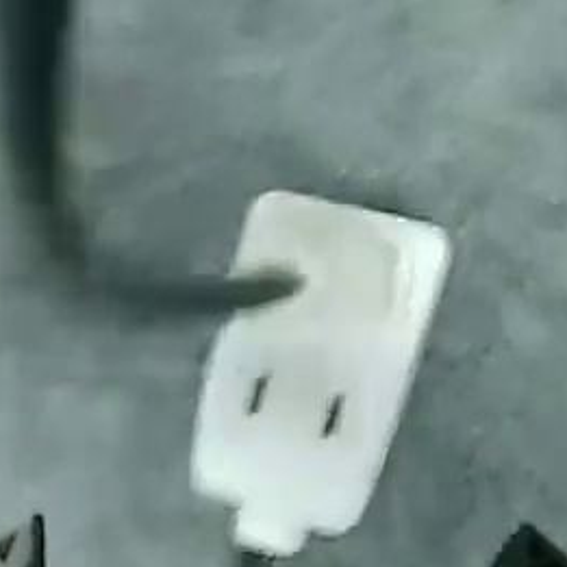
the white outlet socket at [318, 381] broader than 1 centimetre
yep
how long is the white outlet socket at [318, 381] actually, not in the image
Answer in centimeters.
5.7 centimetres
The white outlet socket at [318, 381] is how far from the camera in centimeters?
14.9 centimetres
